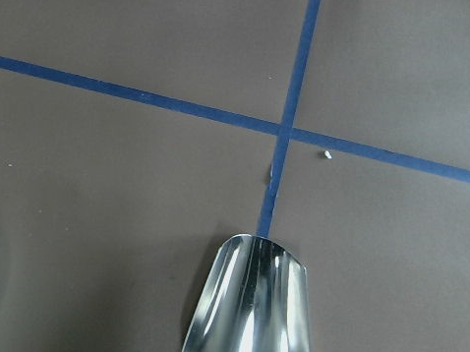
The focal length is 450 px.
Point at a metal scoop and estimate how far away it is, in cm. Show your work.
Location: (249, 320)
Opposite edges: (200, 298), (306, 298)
Span in pixels = 306 − 200 = 106 px
Actual span ≈ 8.3 cm
Depth = focal length × actual span / span in pixels = 450 × 8.3 / 106 = 35.2 cm
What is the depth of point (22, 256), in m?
0.369
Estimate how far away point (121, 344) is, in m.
0.363
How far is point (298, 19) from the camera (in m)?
0.389
